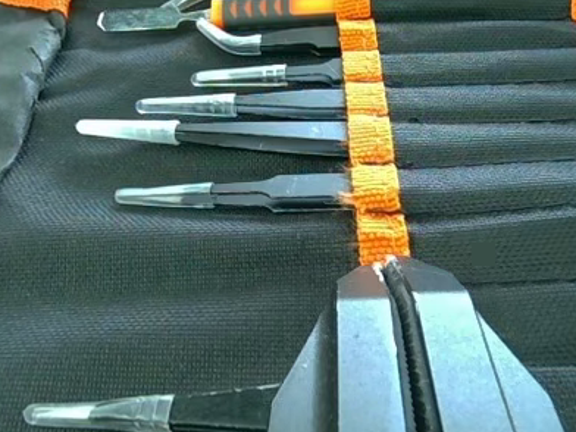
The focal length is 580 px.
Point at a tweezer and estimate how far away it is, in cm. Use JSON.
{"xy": [319, 103], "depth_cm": 15.2}
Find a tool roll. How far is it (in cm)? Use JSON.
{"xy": [512, 162], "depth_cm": 13.4}
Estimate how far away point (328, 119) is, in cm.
15.0
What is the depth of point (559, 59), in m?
0.158
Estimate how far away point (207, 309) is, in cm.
11.9
